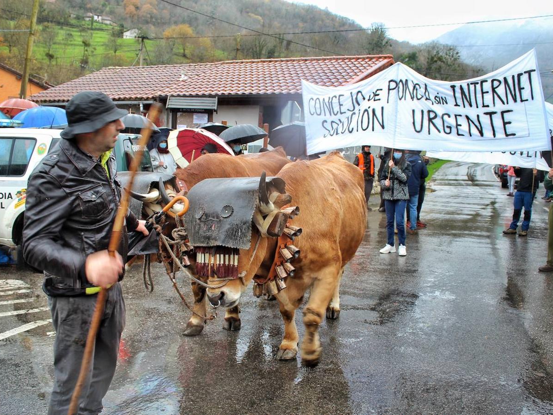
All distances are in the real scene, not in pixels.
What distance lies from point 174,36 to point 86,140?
59.3 metres

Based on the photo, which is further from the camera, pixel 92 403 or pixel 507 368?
pixel 507 368

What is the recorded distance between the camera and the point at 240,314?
609 centimetres

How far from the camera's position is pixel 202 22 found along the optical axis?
241 feet

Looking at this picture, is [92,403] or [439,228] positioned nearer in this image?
[92,403]

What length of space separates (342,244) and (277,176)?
1.48 m

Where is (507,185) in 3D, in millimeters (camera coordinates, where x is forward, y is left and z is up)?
(26617, -11769, 1115)

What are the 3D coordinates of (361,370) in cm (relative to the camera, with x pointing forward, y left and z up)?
(455, -73, -142)

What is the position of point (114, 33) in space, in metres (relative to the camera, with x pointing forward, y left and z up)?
(65.61, 20.21, 21.59)

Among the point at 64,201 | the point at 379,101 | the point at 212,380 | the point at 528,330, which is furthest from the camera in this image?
the point at 379,101

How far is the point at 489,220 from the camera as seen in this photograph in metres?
14.3

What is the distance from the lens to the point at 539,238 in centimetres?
1169

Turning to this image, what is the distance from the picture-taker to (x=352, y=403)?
398 centimetres

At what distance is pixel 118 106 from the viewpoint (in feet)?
72.4

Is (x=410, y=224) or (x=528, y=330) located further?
(x=410, y=224)

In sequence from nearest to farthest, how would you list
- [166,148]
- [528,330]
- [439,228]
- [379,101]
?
[528,330] → [379,101] → [166,148] → [439,228]

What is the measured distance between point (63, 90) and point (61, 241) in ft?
83.5

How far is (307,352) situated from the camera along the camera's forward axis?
456 centimetres

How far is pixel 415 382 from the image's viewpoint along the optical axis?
14.2 feet

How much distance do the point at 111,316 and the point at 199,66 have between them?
24633 mm

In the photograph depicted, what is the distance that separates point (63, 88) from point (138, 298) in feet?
73.8

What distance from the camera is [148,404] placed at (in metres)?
3.89

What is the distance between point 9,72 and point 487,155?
89.7 feet
